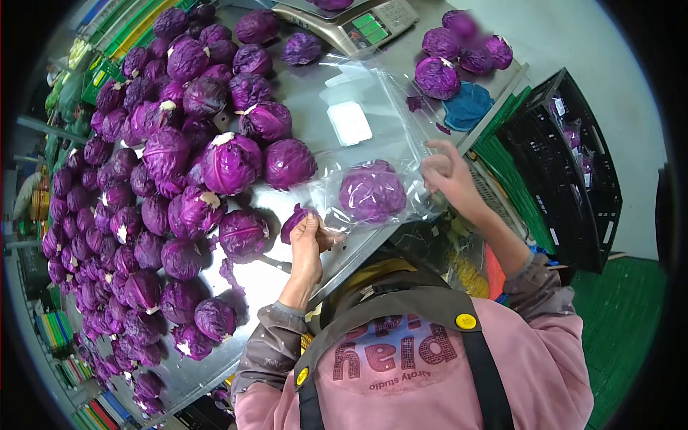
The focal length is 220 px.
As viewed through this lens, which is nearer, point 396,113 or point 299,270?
point 299,270

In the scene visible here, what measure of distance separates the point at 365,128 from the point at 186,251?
488mm

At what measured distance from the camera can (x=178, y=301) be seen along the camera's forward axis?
1.251 feet

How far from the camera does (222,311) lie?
1.320ft

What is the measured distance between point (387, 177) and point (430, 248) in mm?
1032

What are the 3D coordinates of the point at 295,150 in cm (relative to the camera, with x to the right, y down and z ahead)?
(-7.3, -12.3, 37.0)

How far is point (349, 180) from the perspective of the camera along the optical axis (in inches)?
14.98

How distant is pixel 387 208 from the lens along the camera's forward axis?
1.185ft

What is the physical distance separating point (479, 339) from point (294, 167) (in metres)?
0.370

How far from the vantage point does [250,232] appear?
388 mm

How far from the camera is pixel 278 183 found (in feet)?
1.269

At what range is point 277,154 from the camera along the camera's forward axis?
366 mm

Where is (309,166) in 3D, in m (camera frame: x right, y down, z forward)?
(-0.051, -0.097, 0.392)

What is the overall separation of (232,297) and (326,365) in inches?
13.59

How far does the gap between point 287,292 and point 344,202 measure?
178 mm

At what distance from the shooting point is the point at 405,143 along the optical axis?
46.3 centimetres

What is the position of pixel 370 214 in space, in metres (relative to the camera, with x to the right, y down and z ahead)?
(0.055, -0.008, 0.362)

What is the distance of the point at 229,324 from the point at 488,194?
1.027m

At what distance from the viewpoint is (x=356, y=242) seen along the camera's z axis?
0.467m

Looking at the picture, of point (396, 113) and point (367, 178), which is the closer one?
point (367, 178)
